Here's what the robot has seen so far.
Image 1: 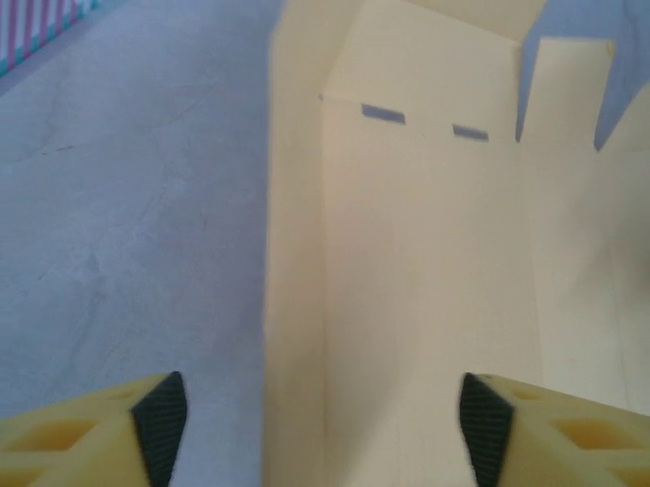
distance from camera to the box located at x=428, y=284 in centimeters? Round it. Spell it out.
Eighteen centimetres.

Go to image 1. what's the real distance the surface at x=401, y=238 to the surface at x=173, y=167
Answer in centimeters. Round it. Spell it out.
Thirteen centimetres.

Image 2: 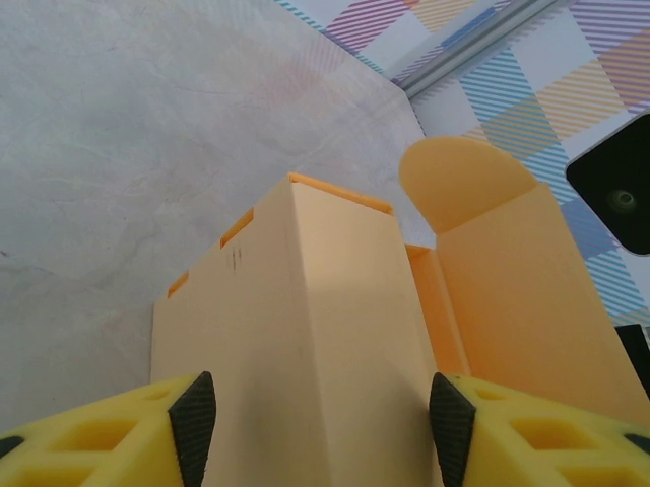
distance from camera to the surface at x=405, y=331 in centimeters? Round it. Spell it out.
Ten centimetres.

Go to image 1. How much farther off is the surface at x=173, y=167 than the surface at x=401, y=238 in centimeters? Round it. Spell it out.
Three centimetres.

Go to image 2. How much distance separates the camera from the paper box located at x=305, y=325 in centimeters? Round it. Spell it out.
Nine centimetres.

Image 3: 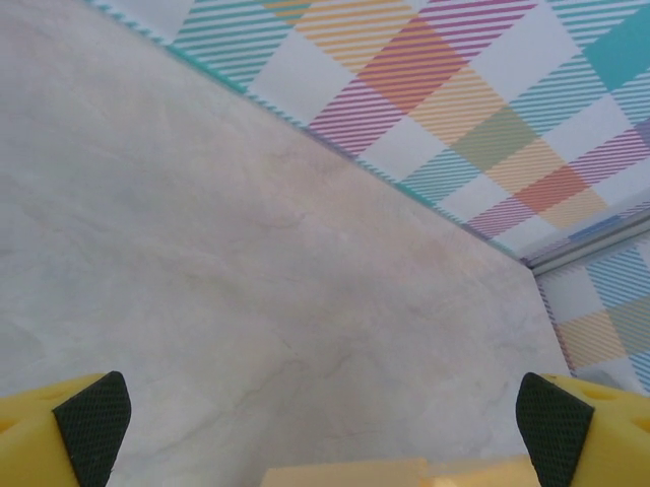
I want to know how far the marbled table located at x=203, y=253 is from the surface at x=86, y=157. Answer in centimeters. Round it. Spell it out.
Ten centimetres.

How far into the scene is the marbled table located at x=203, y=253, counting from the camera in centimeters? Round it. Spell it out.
Thirty centimetres.

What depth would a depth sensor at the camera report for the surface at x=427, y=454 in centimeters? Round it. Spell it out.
Thirty-six centimetres.

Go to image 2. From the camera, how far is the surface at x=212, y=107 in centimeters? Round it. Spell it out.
Twenty-five centimetres.

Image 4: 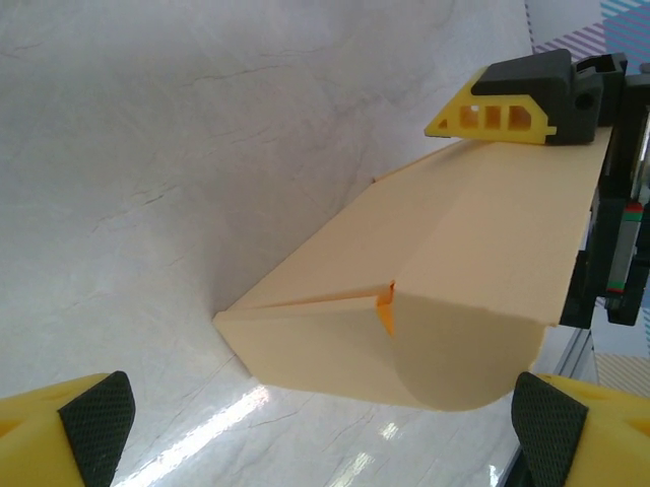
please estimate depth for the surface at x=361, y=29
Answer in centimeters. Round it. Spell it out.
Twenty-eight centimetres.

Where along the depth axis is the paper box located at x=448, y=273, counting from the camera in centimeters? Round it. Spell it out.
Eleven centimetres.

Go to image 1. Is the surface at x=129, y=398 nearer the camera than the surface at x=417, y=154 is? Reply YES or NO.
YES.

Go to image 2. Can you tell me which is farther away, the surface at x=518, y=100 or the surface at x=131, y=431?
The surface at x=518, y=100.

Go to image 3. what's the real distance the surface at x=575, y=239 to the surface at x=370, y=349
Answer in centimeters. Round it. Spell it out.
Sixty centimetres.

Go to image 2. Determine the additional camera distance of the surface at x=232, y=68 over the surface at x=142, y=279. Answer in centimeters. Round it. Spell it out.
Twelve centimetres.

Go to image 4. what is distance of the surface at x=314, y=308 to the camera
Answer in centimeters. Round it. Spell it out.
Thirteen centimetres.

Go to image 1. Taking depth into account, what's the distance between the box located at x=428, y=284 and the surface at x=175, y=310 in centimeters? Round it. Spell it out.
Twelve centimetres.

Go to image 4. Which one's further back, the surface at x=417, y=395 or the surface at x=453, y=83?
The surface at x=453, y=83.

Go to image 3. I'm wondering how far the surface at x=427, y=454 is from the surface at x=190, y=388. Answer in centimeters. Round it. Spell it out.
Twenty-three centimetres.

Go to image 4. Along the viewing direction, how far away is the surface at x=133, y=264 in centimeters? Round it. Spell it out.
Sixteen centimetres.

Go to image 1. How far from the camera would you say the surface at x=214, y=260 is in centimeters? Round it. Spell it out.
Twenty centimetres.

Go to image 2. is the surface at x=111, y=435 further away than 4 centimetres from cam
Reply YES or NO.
YES.

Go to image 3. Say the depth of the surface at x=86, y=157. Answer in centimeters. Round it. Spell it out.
Twenty-seven centimetres.

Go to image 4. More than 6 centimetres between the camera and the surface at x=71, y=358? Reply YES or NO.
YES.

